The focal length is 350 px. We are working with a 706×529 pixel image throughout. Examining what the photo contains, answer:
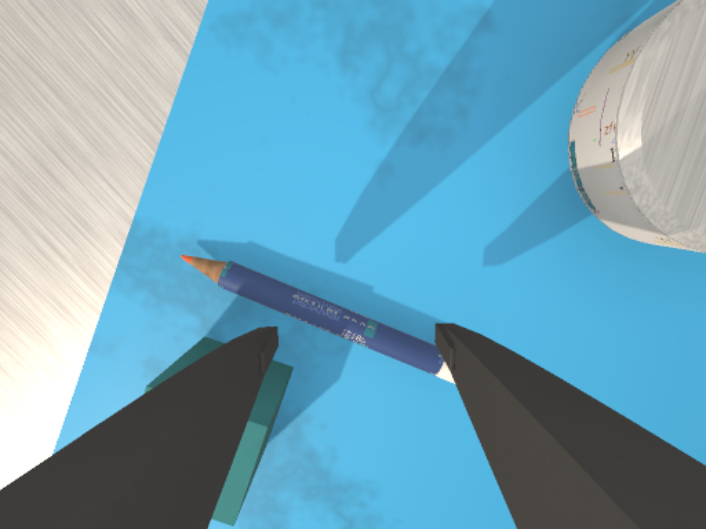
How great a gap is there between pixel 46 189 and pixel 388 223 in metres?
0.146

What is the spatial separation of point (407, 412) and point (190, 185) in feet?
0.453

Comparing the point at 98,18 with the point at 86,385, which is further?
the point at 86,385

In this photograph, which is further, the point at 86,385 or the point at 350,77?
the point at 86,385

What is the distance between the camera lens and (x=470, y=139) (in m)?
0.138

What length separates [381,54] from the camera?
134 mm

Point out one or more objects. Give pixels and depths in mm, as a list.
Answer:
- marker (323,314): 142 mm

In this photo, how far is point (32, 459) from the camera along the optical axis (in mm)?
176

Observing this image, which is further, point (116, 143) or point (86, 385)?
point (86, 385)

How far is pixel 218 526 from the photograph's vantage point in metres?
0.178

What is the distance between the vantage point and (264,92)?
138mm

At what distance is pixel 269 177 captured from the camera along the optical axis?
0.144 meters

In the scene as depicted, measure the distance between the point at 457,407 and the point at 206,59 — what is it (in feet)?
0.591

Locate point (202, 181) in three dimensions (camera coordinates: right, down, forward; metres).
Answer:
(-0.063, -0.035, 0.146)

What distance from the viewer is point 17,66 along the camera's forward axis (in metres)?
0.141

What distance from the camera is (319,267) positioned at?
0.494ft

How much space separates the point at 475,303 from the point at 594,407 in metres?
0.089

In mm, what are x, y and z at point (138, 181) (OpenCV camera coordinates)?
(-90, -35, 147)
